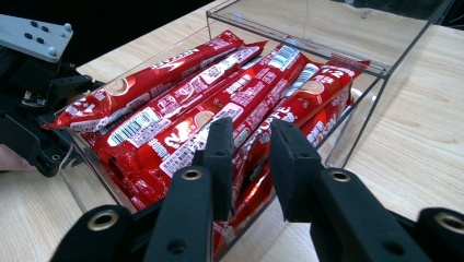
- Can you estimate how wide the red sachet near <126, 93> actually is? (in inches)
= 0.8
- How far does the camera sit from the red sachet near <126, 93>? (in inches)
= 5.9
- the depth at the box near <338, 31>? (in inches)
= 12.5
